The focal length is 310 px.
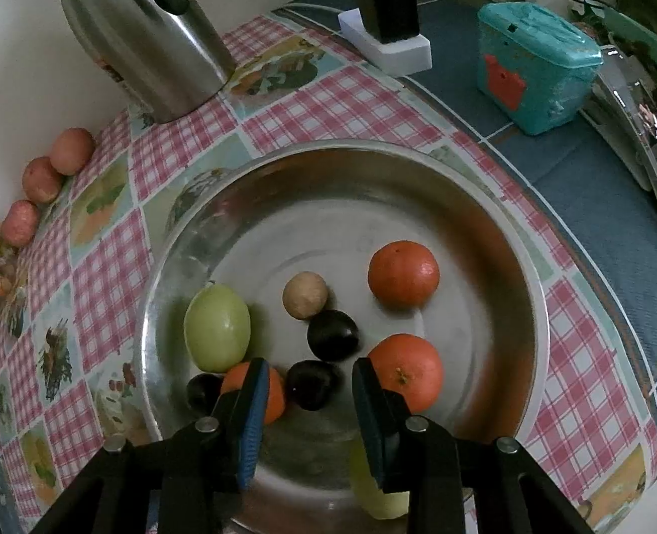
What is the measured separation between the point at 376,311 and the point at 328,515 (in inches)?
4.69

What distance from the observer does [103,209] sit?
0.893ft

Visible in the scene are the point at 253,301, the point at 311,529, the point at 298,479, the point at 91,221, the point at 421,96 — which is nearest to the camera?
the point at 311,529

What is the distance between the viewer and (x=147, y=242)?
23.6 cm

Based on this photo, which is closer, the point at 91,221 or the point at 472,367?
the point at 472,367

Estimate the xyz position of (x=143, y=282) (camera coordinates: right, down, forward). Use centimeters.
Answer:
(-15.3, 1.1, 22.3)

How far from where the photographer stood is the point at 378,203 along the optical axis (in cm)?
18.6

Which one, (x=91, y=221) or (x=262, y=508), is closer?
(x=262, y=508)

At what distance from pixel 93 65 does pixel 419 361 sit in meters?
0.53

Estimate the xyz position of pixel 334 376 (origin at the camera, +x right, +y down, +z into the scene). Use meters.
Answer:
(0.004, 0.056, 0.152)

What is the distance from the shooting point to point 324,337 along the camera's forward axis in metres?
0.15

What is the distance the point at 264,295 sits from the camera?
0.19 metres

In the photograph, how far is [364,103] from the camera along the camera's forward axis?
22.8 cm

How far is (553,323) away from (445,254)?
0.08 meters

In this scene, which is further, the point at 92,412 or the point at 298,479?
the point at 92,412

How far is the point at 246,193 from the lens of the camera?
0.636 ft

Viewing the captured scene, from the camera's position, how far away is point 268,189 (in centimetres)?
19.5

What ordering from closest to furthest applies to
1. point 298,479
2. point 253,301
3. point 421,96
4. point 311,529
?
1. point 311,529
2. point 298,479
3. point 253,301
4. point 421,96

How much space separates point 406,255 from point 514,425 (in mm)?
98

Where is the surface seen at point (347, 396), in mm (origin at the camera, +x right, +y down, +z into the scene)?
(11, 71, 160)

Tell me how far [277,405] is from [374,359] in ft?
0.19

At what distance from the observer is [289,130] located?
0.24 meters

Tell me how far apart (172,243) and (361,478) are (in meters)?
0.18
